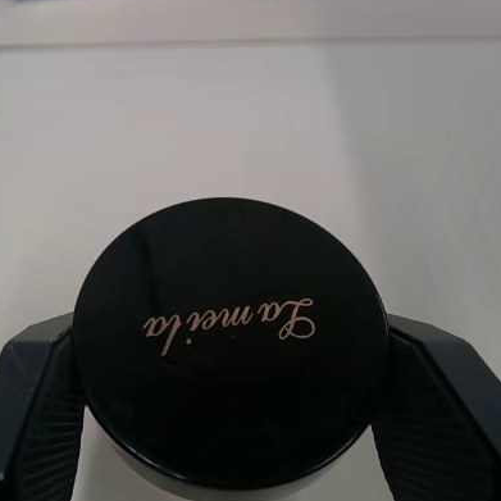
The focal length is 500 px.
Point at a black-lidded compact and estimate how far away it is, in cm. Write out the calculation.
Pixel: (229, 331)
Endpoints: (135, 224), (326, 467)
Size in the image = sqrt((326 - 135)^2 + (467 - 224)^2) = 309 px
Actual size ≈ 4.8 cm
Depth = focal length * actual size / size in the image = 500 * 4.8 / 309 = 7.8 cm
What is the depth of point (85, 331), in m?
0.078
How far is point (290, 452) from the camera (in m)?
0.068
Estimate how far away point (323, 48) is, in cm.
22.9
